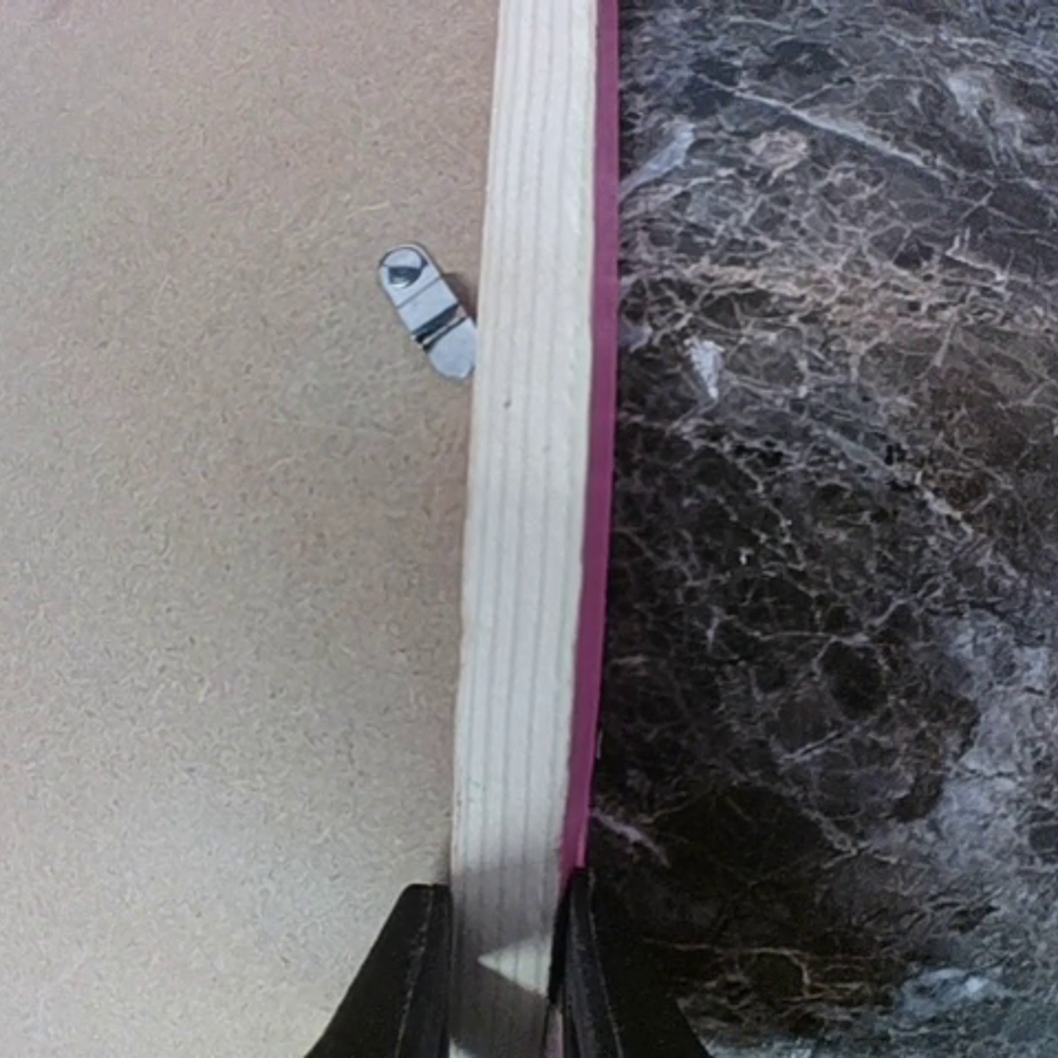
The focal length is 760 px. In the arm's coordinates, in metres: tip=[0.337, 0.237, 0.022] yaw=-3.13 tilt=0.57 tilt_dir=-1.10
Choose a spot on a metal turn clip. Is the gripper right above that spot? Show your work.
Metal turn clip: at (426, 309)
Where the gripper would land: (507, 913)
Gap right in the image ≈ -0.013 m
Gap up in the image ≈ 0.085 m
Image right, in the arm's axes = (cos(yaw), sin(yaw)) = (cos(-3.13), sin(-3.13)) = (-1.000, -0.012)
Image up, in the arm's axes = (-sin(yaw), cos(yaw)) = (0.012, -1.000)
Move = gap right * image right + gap up * image up = -0.013 * (-1.000, -0.012) + 0.085 * (0.012, -1.000) = (0.014, -0.085) m
New position = tip + move = (0.337, 0.237) + (0.014, -0.085) = (0.351, 0.152) m
Distance to move = sqrt(0.014^2 + (-0.085)^2) = 0.086 m
Lined up (within 0.02 m)? 0.086 >= 0.02, so no
